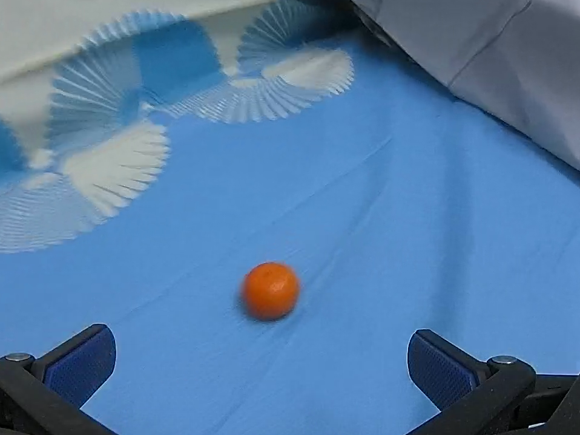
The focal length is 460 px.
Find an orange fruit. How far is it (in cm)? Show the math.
Pixel: (271, 289)
Endpoints: (270, 262), (270, 320)
Span in the image = 320 − 262 = 58 px
Real span ≈ 3.8 cm
Distance = focal length × real span / span in the image = 460 × 3.8 / 58 = 30.1 cm
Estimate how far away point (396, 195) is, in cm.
38.3
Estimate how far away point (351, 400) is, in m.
0.24
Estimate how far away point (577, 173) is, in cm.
38.1
